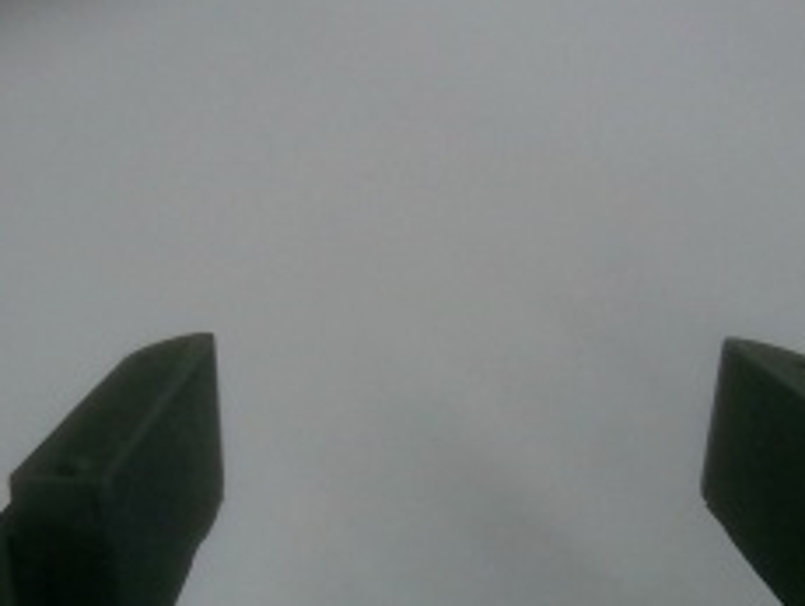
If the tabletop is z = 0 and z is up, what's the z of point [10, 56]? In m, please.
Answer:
Its height is 0.000 meters.
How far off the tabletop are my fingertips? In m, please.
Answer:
The tips are 0.097 meters up.
